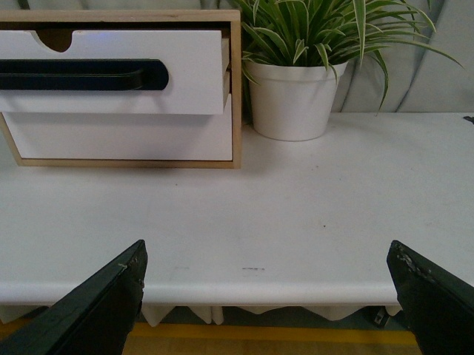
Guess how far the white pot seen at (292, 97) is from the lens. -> ~481 millimeters
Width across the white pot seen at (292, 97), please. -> ~141 millimeters
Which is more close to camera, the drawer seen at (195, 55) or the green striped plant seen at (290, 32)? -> The drawer
